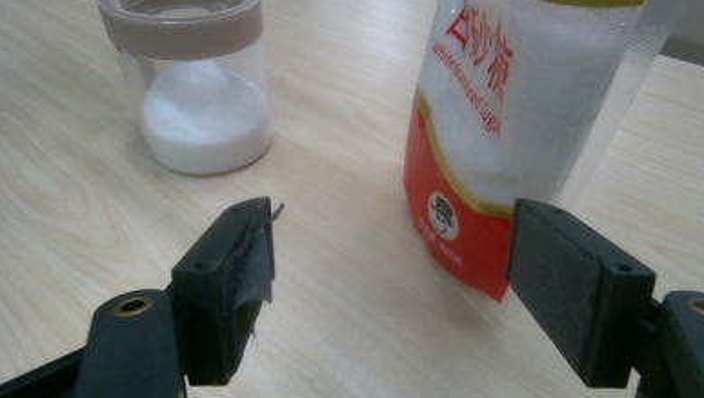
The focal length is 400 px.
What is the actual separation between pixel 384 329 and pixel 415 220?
0.194ft

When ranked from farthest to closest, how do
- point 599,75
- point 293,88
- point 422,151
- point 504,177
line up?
point 293,88
point 422,151
point 504,177
point 599,75

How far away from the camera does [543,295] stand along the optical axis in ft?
0.286

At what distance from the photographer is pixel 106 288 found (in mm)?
184

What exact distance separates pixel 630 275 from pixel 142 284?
0.190m

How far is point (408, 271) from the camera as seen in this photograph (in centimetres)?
19.7

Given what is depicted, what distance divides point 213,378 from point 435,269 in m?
0.144

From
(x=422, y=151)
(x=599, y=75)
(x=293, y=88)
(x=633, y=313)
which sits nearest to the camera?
(x=633, y=313)

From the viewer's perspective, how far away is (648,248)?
216mm

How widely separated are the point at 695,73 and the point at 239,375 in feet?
1.600

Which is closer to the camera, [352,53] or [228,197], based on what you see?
[228,197]

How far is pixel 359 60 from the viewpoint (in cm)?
37.1

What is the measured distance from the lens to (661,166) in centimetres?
27.1

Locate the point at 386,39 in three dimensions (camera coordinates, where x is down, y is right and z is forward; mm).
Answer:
(-168, 36, 411)

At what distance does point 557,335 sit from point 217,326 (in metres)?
0.068

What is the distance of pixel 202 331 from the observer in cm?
6.8

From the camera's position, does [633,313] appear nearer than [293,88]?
Yes

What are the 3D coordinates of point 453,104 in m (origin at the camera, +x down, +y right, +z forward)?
(-0.038, 0.041, 0.160)

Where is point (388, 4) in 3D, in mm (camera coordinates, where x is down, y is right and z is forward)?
(-245, 46, 493)

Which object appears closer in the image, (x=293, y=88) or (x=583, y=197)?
(x=583, y=197)

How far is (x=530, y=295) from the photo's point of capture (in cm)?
9.3

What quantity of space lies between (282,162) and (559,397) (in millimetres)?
191

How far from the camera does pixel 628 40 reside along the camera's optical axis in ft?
0.315
